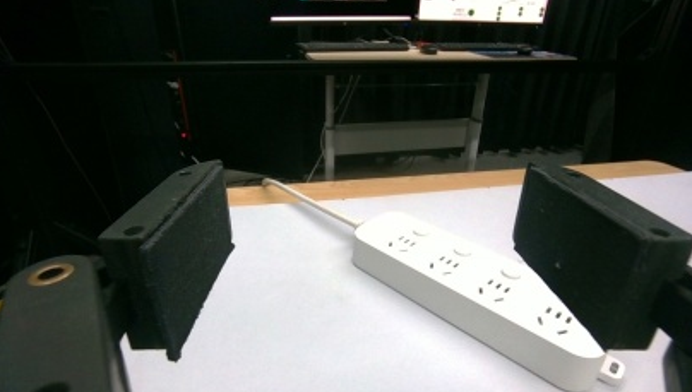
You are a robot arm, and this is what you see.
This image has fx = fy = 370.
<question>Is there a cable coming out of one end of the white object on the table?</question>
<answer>Yes, a white cable comes out of its far end.</answer>
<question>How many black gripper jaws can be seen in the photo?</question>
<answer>There are two black gripper jaws.</answer>
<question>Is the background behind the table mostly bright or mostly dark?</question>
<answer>The background is mostly dark.</answer>
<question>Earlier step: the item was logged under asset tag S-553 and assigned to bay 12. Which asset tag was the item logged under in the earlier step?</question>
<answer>It was logged under asset tag S-553.</answer>
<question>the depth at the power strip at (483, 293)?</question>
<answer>Roughly 0.264 m</answer>
